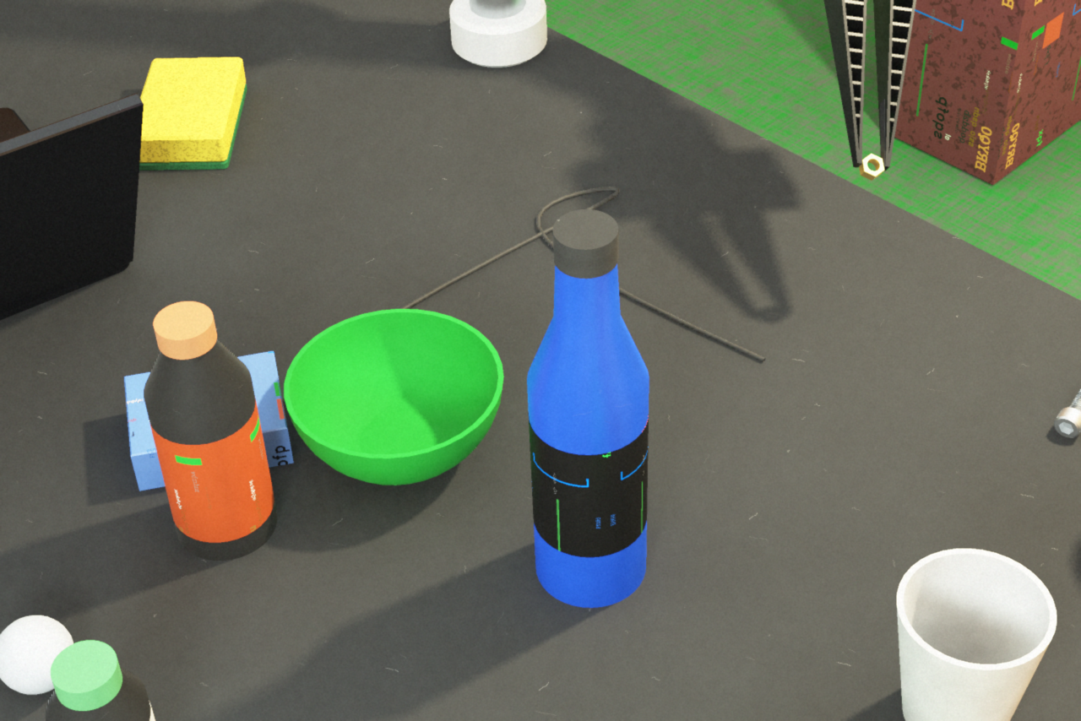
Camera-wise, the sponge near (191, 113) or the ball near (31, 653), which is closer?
the ball

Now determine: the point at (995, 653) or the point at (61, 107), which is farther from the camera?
the point at (61, 107)

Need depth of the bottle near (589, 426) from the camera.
85.9 cm

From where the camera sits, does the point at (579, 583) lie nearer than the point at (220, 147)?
yes

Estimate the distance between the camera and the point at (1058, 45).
220.0 cm

